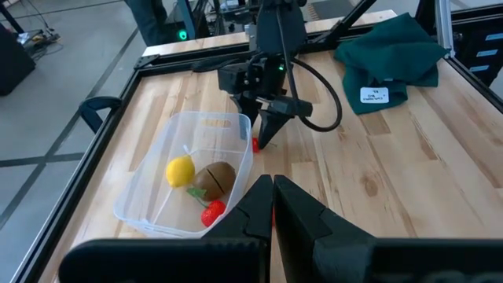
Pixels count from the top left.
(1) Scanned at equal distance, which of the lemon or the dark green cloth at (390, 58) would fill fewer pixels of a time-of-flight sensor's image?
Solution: the lemon
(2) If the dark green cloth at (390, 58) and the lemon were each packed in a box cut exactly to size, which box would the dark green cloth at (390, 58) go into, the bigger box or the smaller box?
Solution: the bigger box
